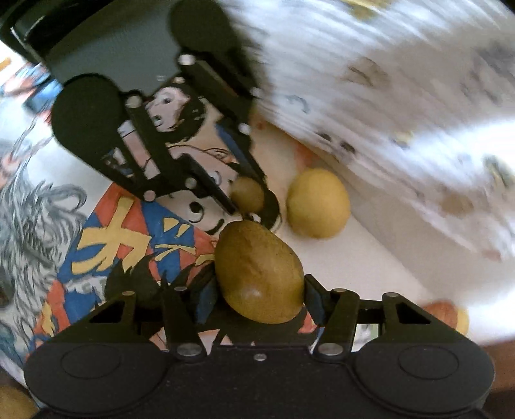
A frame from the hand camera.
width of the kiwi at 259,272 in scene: 1.9 inches
